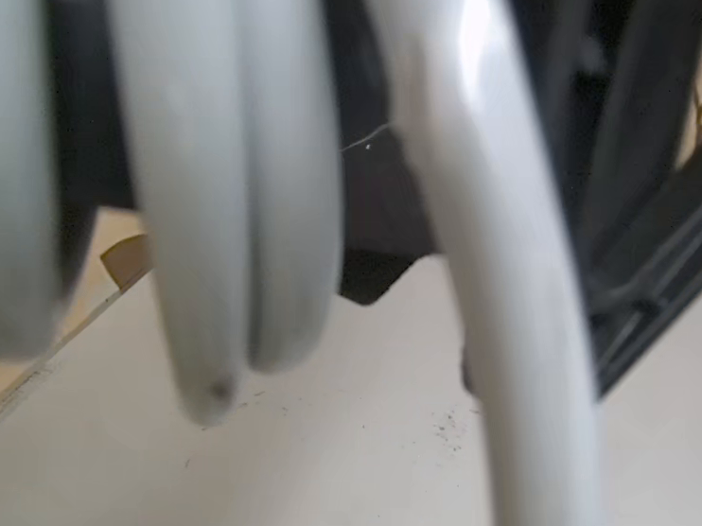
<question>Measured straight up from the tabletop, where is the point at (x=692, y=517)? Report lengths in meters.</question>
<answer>0.000 m</answer>
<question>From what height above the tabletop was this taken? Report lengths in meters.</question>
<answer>0.361 m</answer>
